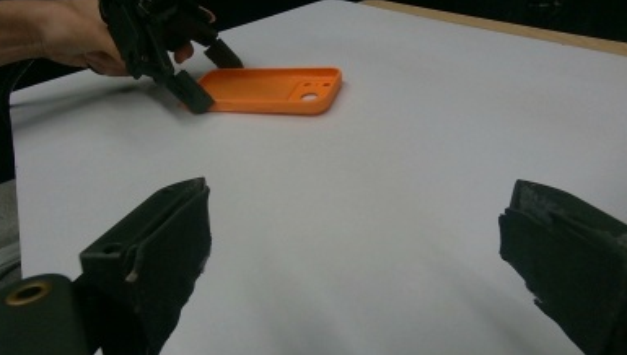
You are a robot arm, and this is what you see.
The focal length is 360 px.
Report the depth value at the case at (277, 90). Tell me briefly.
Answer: The case at (277, 90) lies at roughly 35.3 centimetres from the camera.
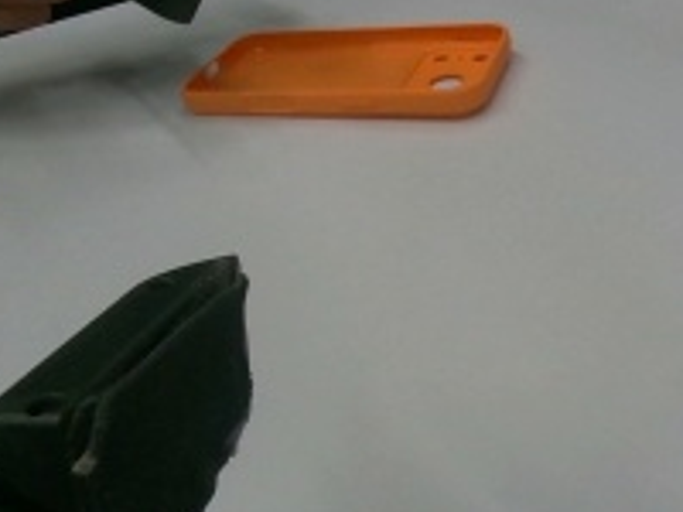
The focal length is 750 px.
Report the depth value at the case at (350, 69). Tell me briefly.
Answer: The case at (350, 69) lies at roughly 38.0 centimetres from the camera.
